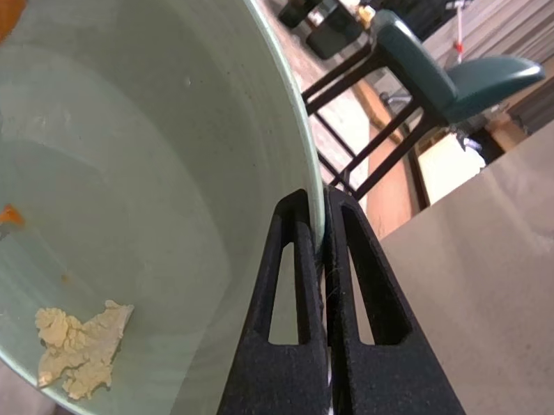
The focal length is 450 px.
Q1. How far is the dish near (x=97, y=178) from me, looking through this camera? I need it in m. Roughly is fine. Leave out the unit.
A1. 0.19

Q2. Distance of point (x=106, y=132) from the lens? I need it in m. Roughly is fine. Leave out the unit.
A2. 0.18

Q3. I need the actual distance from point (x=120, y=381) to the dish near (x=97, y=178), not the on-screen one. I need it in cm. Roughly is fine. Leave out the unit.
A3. 9

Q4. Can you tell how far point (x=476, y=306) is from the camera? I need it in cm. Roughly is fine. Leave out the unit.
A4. 48

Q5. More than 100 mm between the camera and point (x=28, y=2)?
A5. Yep.

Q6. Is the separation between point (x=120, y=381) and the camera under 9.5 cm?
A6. Nope.

